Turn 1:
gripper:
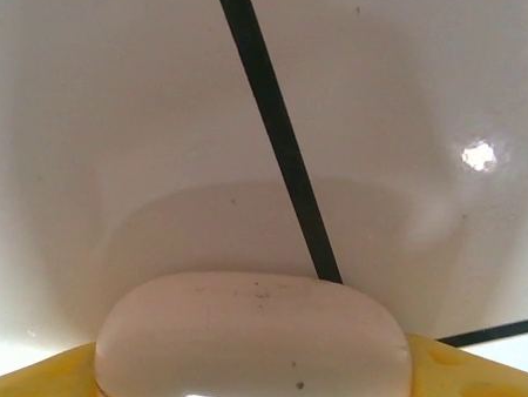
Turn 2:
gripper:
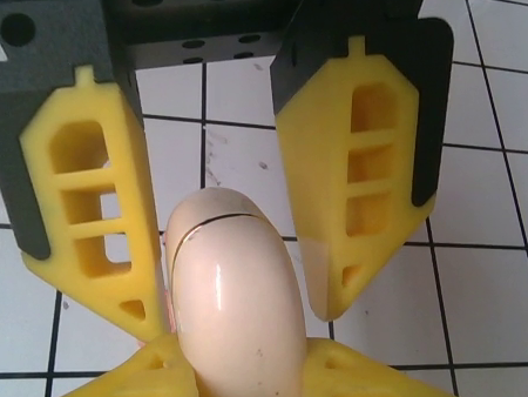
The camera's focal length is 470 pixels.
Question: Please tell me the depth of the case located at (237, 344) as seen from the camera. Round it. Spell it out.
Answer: Eight centimetres

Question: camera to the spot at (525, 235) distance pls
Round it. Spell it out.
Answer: Forty-four centimetres

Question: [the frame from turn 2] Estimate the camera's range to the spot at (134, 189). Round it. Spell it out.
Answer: Nine centimetres

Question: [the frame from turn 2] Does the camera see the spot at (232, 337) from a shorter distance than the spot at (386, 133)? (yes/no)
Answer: Yes

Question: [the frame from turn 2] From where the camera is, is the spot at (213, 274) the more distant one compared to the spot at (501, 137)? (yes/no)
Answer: No

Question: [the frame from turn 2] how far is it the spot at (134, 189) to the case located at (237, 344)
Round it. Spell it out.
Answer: Four centimetres

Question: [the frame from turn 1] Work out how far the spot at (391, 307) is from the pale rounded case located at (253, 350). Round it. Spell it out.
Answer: Three centimetres

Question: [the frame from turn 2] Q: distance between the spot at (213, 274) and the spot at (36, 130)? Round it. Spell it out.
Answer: Four centimetres

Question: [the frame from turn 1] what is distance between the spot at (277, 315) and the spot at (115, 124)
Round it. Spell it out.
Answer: Four centimetres

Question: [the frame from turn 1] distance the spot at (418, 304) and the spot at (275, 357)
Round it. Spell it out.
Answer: Four centimetres

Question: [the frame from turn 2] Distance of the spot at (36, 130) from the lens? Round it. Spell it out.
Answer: Eight centimetres

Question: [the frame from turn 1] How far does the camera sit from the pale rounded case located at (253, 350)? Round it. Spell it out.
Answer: Seven centimetres

